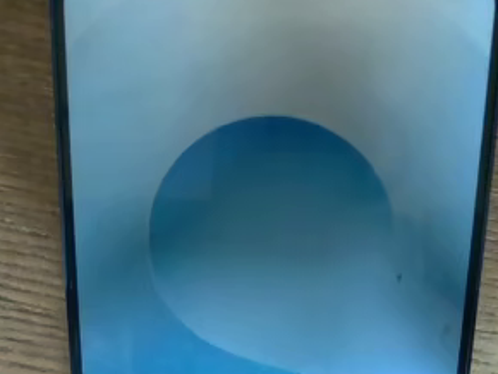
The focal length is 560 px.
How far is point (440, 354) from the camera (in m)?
0.108
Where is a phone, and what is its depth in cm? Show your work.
Position in the image: (277, 69)
Edge pixels: (64, 232), (483, 232)
Size in the image = 483 - 64 = 419 px
True size: about 7.8 cm
Distance = focal length * true size / size in the image = 560 * 7.8 / 419 = 10.4 cm
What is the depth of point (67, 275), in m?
0.107
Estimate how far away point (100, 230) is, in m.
0.103
